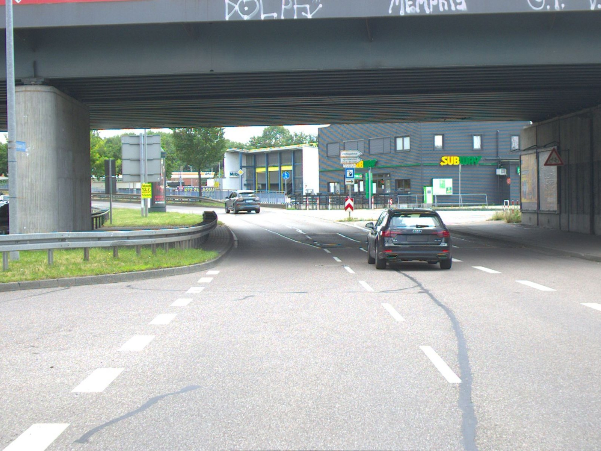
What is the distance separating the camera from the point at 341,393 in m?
10.7

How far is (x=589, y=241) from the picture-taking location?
147 feet

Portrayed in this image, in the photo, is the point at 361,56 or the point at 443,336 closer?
the point at 443,336

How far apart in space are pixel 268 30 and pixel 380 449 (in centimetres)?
2943

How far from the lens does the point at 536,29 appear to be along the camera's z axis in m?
35.8

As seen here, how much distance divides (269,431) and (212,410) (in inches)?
40.7

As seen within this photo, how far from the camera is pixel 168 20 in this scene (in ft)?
114

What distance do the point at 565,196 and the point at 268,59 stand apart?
2200 cm

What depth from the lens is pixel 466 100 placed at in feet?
158

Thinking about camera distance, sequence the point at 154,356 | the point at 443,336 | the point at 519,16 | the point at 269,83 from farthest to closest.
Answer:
the point at 269,83 → the point at 519,16 → the point at 443,336 → the point at 154,356

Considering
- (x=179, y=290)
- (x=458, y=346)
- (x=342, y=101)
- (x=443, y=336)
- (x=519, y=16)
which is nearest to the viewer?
(x=458, y=346)

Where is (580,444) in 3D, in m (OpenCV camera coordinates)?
(1.83, 1.42, 8.41)

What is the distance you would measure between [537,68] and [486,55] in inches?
62.8

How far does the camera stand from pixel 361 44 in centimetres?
3643

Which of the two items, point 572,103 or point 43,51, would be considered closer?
point 43,51

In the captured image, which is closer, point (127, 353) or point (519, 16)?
point (127, 353)

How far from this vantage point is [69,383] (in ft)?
36.8

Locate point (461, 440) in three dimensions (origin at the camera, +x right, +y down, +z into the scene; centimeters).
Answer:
(106, 141, 847)

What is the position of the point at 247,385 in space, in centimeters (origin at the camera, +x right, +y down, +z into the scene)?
(-46, 137, 1108)

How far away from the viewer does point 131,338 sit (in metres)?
14.9

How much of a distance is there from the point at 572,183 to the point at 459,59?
19.1 metres

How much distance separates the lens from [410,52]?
36.3m

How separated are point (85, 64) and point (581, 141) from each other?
22815mm
